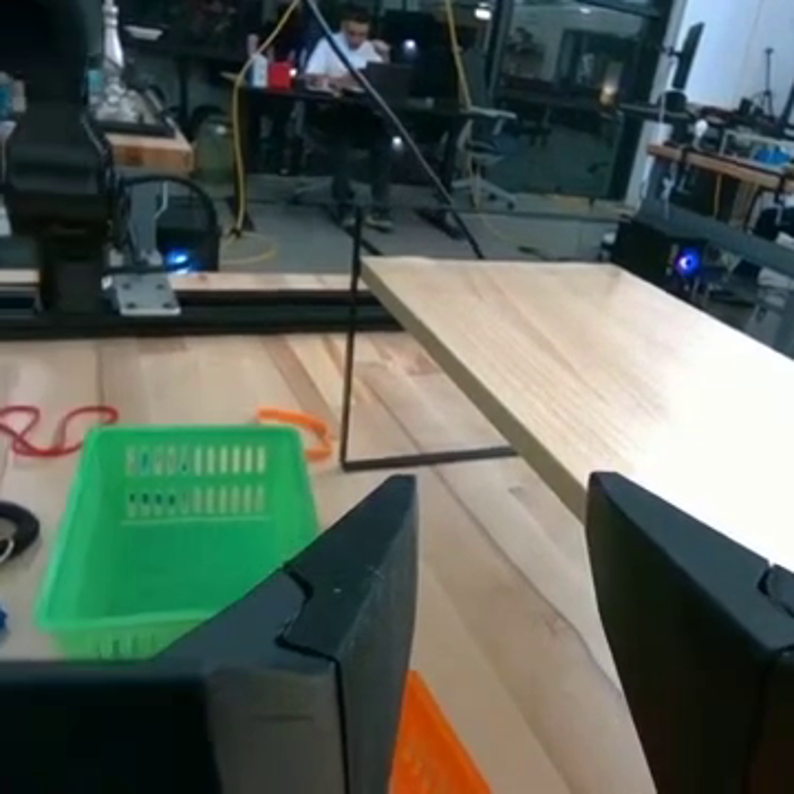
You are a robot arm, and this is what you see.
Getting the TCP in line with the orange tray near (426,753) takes 19 mm left and 152 mm down.
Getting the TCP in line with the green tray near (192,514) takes 161 mm left and 157 mm down.
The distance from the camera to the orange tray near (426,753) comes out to 253 mm.
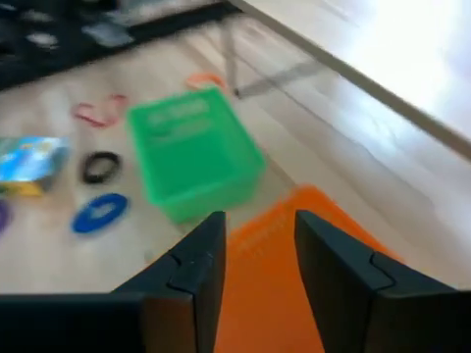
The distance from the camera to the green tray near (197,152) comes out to 395 mm.
